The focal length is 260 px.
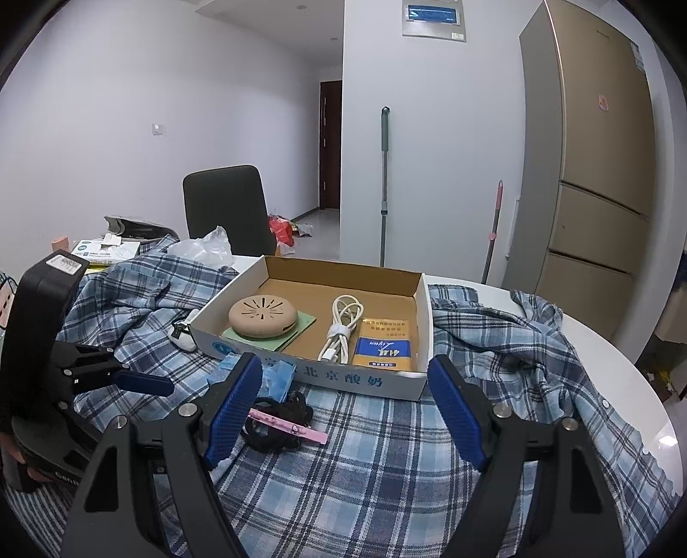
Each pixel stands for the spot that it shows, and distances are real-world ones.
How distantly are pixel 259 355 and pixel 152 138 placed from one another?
192.3 cm

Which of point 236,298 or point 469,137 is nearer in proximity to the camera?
point 236,298

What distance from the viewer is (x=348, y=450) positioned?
17.5 centimetres

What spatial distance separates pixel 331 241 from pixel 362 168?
1645 mm

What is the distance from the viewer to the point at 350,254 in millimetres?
1501

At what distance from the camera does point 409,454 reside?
16.9 cm

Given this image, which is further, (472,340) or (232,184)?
(232,184)

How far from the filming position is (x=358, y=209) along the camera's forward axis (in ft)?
4.505

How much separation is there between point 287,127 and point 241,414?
3.497 meters

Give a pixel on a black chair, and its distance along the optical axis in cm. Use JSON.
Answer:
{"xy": [228, 210], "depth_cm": 101.4}

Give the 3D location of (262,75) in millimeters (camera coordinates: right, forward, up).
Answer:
(-861, 2090, 2291)

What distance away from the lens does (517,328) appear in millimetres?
243

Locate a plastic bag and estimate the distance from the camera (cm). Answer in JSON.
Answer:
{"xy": [206, 249], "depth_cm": 43.2}

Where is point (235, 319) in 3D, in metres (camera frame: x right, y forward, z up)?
(-0.118, 0.274, -0.036)

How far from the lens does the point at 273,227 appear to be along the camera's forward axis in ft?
7.942

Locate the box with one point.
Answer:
(423, 344)

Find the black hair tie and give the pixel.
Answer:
[301, 413]

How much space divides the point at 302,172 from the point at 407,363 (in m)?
3.690

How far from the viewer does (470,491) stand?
0.417 feet

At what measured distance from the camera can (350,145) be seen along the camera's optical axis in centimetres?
123.2

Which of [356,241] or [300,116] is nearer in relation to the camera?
[356,241]

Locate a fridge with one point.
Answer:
(601, 171)
